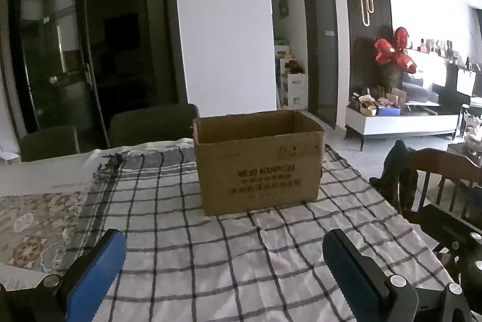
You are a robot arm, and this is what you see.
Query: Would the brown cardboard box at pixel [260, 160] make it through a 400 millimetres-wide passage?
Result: Yes
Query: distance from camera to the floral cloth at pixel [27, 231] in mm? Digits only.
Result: 413
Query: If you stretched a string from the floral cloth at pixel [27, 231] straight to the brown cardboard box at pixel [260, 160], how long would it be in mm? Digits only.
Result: 561
